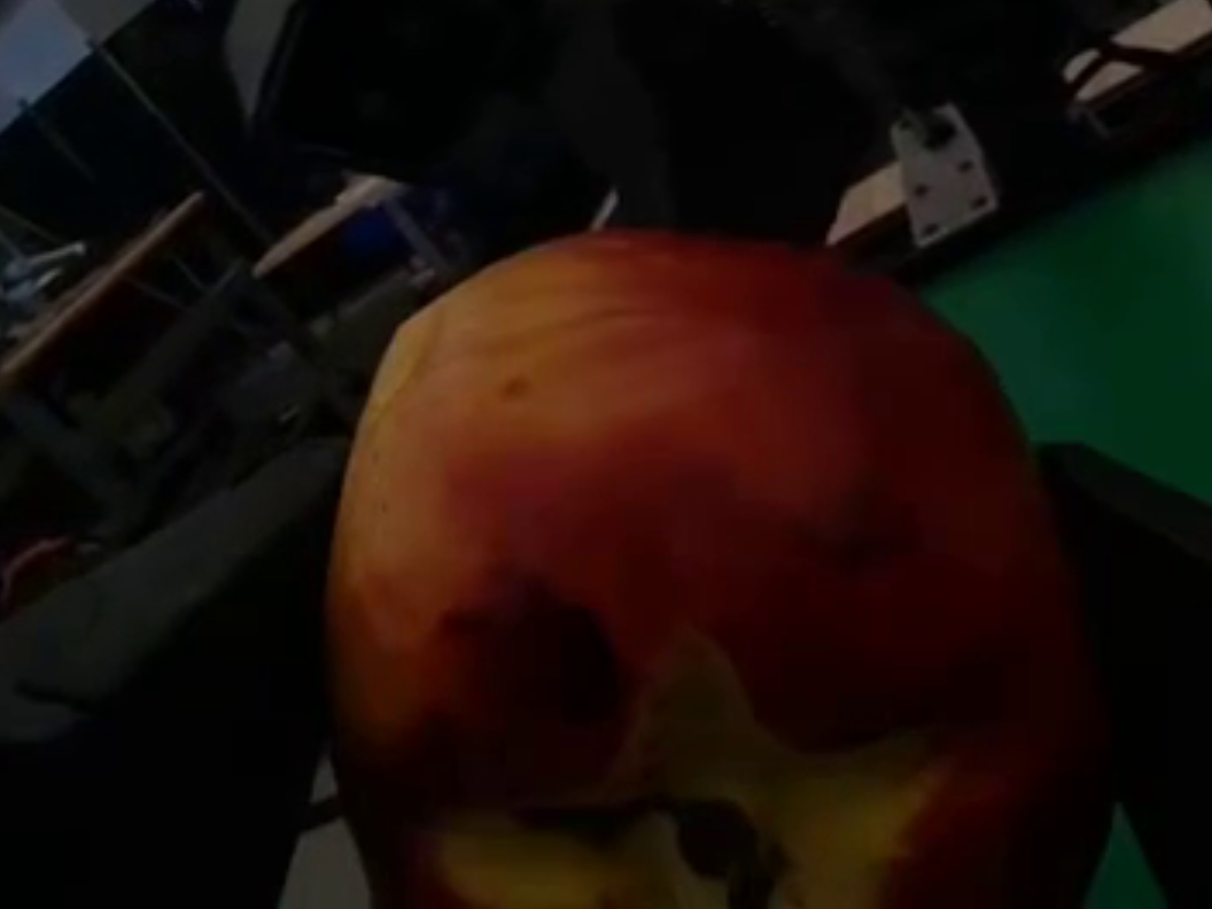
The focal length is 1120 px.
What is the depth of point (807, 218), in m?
0.198
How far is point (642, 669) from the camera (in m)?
0.074
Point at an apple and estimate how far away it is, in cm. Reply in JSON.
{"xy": [721, 693], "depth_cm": 7.4}
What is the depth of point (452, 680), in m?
0.073
